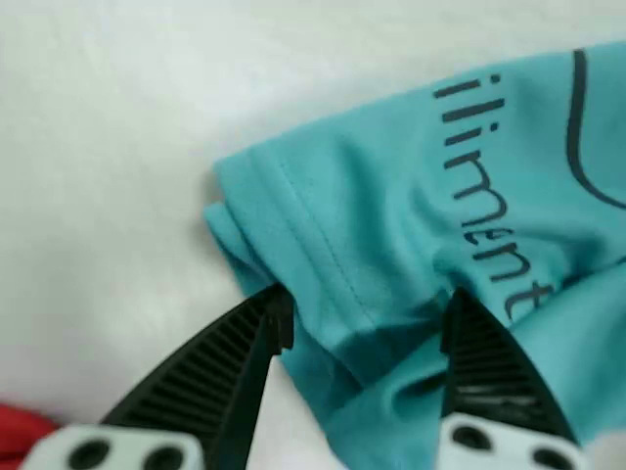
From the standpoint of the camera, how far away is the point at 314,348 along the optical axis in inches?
5.57

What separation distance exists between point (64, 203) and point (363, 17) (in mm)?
110

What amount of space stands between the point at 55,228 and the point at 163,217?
36mm

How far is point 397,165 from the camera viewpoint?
0.411 feet

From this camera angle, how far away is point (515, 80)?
0.13 m

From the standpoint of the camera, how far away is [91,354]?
0.16 m

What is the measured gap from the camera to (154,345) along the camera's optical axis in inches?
6.25

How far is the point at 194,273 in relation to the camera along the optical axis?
15.1 centimetres

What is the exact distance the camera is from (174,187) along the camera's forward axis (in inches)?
5.63

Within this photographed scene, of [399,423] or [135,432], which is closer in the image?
[135,432]

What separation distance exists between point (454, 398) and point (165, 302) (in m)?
0.10

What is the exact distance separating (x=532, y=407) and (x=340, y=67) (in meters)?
0.10

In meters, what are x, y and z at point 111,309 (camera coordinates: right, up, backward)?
(-0.070, -0.026, -0.155)

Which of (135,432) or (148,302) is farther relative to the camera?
(148,302)

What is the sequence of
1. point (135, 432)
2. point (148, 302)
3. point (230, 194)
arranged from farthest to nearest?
point (148, 302), point (230, 194), point (135, 432)

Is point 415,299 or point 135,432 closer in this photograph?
point 135,432

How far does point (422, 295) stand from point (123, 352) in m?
0.11

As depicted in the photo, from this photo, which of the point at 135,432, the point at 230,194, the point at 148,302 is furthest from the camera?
the point at 148,302

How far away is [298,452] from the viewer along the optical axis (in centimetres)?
17.3

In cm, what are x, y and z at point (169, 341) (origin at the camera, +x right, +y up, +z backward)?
(-5.1, -3.8, -15.8)

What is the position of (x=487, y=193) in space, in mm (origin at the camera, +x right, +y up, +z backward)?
(52, 12, -132)

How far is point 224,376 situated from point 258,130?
7.6 centimetres

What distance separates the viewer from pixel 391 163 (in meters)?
0.12
